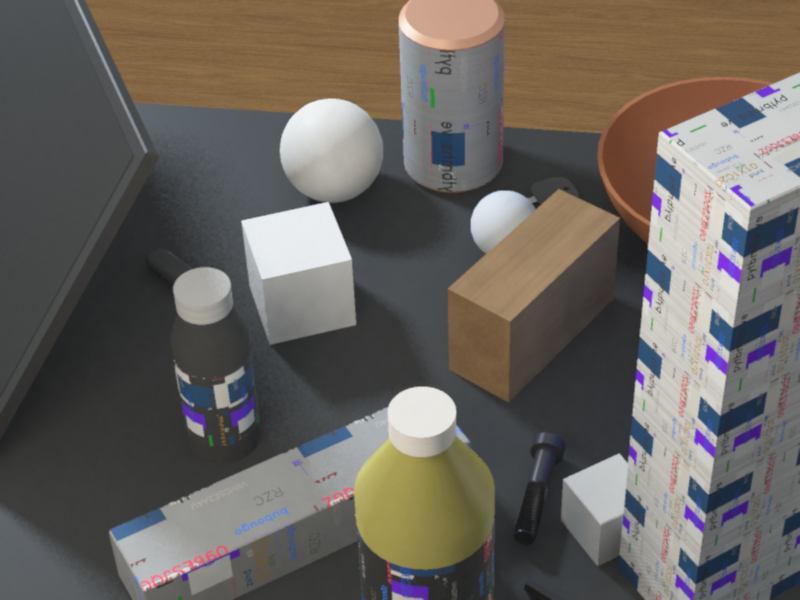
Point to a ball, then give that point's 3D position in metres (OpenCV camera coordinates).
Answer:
(331, 150), at (-0.043, -0.094, 1.082)

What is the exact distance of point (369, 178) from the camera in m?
1.103

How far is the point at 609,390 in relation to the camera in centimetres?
100.1

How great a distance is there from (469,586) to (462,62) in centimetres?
37.6

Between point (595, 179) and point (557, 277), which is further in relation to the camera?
point (595, 179)

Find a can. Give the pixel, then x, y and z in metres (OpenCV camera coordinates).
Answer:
(452, 92), at (0.033, -0.129, 1.070)

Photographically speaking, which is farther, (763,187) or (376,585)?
(376,585)

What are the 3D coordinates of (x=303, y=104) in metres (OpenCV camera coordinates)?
(-0.147, -0.298, 2.623)

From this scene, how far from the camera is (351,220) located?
3.661 feet

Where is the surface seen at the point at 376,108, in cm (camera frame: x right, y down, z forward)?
(-3.6, -29.0, 261.0)

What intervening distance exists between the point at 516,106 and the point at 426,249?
5.053 ft

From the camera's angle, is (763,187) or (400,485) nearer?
(763,187)

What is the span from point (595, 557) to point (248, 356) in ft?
0.703

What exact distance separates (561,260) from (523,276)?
2.6 centimetres

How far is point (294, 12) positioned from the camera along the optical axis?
280.0cm

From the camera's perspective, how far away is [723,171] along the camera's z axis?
2.247 feet

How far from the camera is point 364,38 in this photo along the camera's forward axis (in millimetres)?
2742

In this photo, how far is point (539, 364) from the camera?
100.8 cm

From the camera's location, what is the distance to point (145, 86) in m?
2.668
